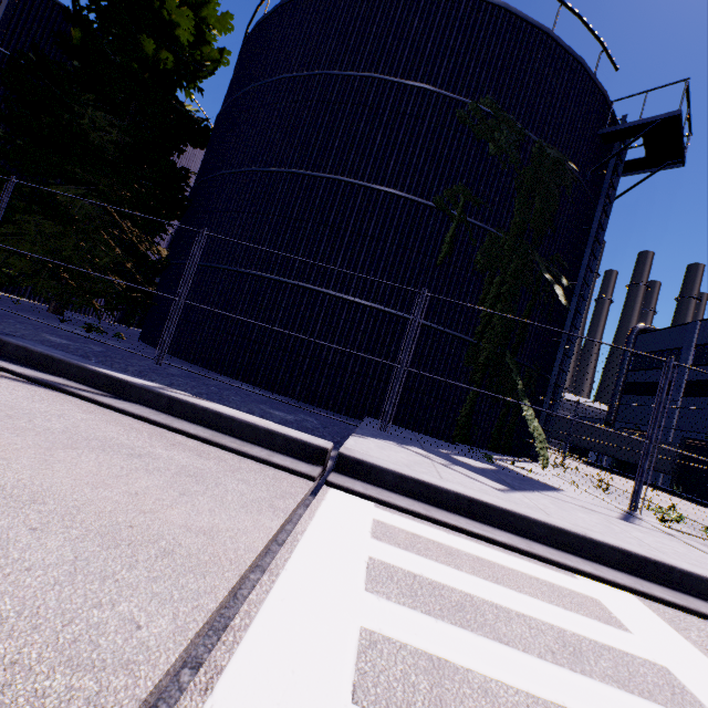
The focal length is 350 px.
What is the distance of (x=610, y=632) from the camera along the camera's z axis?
2346 millimetres

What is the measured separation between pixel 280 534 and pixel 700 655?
3.02 meters

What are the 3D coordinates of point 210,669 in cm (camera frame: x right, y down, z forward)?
(-49, 108, 121)

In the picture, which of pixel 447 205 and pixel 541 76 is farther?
pixel 541 76

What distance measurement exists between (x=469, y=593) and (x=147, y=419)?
337cm

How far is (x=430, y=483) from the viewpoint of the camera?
380 centimetres

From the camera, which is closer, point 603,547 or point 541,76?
point 603,547

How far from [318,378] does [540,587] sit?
6968 mm

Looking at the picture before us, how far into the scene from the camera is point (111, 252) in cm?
1188

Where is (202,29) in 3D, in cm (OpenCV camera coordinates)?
(-576, -1237, 1349)

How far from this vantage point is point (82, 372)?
429 centimetres

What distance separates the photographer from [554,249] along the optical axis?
11.0 meters

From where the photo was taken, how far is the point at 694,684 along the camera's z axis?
6.70 ft

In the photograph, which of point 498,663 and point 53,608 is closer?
point 53,608

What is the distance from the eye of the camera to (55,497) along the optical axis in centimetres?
192

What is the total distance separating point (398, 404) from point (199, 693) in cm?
832

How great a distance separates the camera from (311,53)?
10.6 m

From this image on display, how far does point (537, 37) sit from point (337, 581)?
14.3m

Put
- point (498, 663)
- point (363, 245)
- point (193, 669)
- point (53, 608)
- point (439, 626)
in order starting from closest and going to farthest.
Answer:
point (53, 608), point (193, 669), point (498, 663), point (439, 626), point (363, 245)

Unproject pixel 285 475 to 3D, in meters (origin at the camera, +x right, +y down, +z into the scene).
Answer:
(-0.66, 1.18, 3.46)

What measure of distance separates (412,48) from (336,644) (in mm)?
12902

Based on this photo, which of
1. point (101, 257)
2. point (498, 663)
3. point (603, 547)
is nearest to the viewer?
point (498, 663)

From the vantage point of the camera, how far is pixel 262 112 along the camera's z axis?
11.0 m
